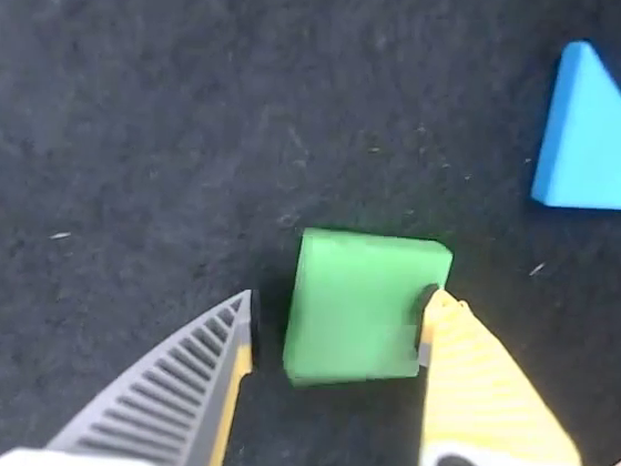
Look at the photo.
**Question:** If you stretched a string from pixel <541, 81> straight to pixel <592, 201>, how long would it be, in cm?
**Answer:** 2.9 cm.

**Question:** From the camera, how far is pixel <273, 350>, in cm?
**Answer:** 13.1 cm.

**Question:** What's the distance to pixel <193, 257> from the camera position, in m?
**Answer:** 0.119 m.

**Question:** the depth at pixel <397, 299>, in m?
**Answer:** 0.122 m.

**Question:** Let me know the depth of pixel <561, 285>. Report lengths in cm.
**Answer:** 13.1 cm.

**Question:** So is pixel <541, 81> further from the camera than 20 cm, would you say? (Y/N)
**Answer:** N.

